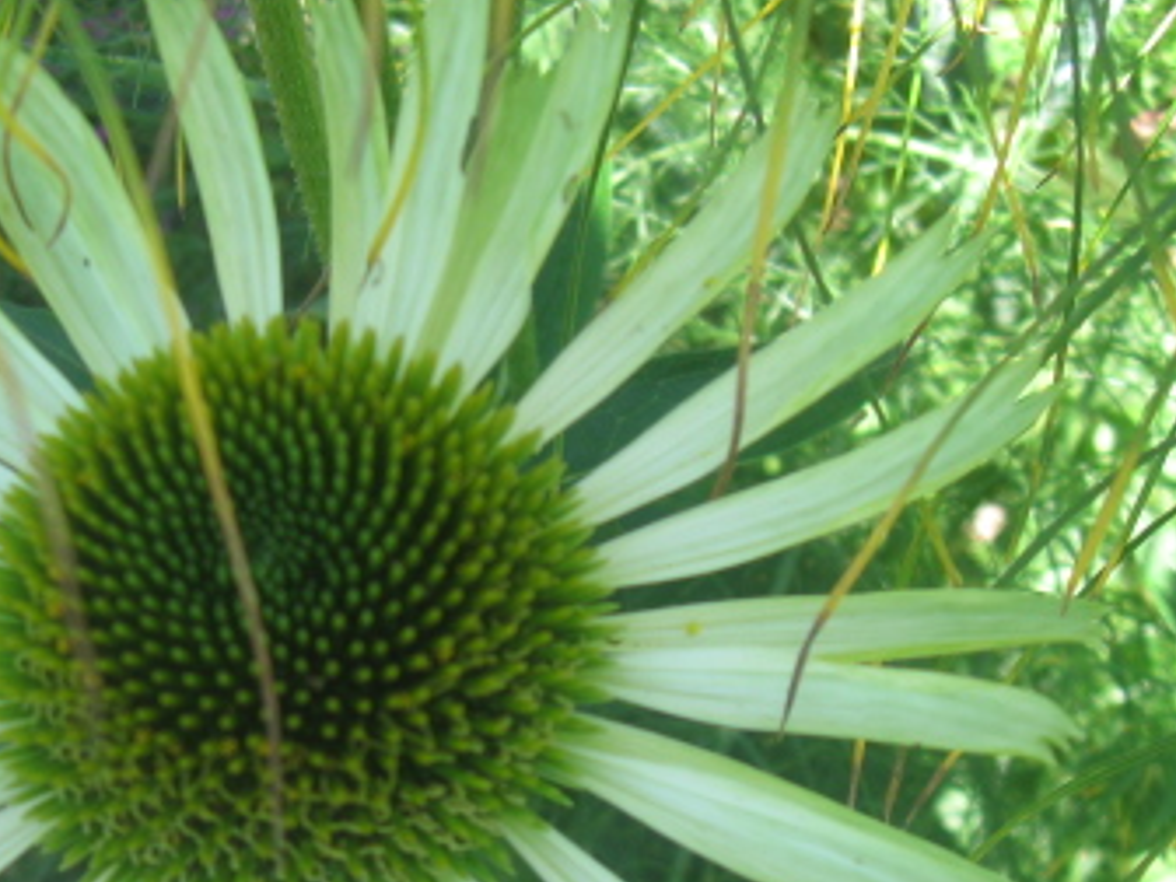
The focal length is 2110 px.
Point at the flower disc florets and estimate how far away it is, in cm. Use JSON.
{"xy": [299, 659], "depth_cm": 12.4}
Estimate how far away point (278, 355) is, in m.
0.13
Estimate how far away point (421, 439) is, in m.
0.13
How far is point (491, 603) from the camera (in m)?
0.12
